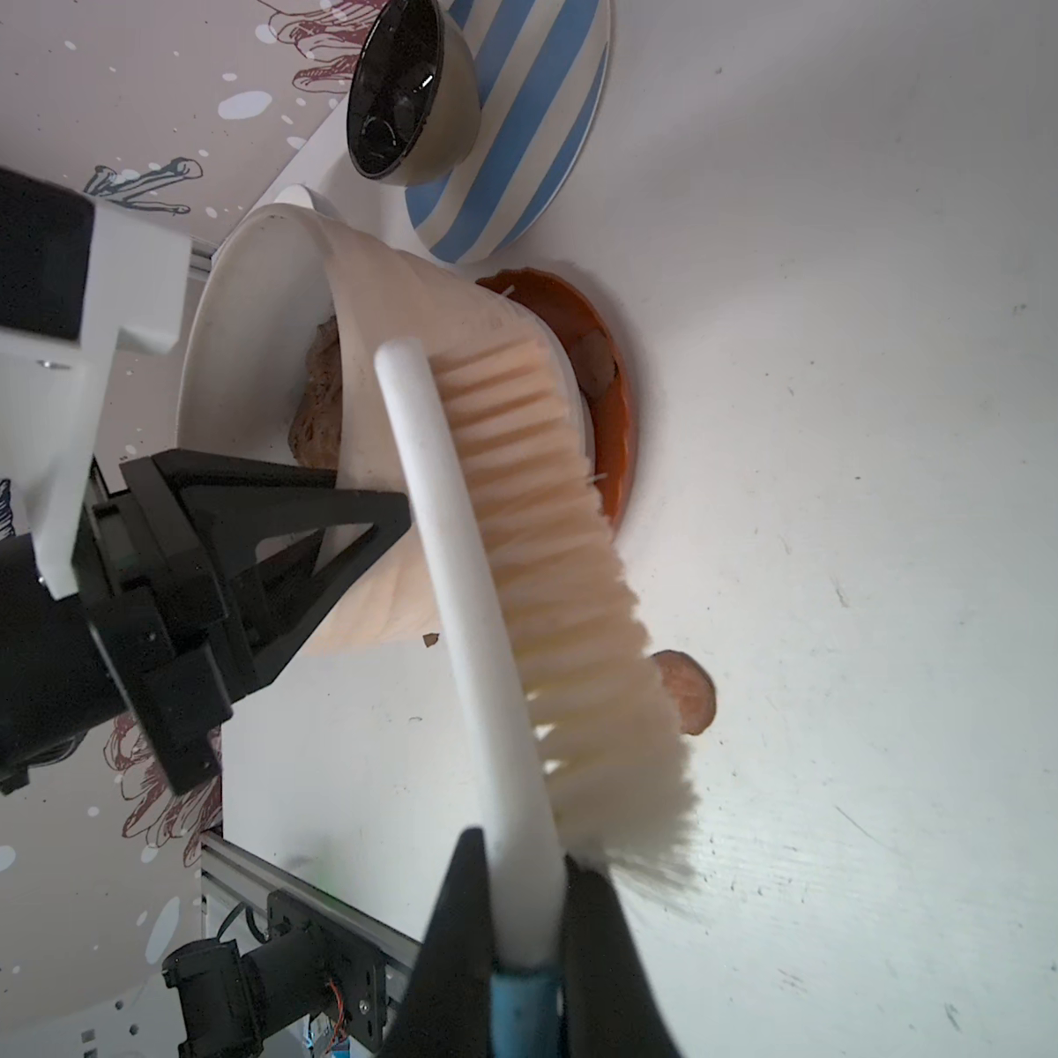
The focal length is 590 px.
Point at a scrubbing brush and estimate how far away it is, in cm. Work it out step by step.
Location: (535, 707)
Edges: (450, 659), (635, 620)
Span in pixels = √((635 − 450)² + (659 − 620)²) = 189 px
Real span ≈ 2.9 cm
Depth = focal length × real span / span in pixels = 590 × 2.9 / 189 = 9.1 cm
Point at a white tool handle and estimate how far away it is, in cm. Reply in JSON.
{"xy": [524, 850], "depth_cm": 7.6}
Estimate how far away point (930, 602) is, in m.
0.242
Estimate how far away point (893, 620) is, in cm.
25.0
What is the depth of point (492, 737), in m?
0.080
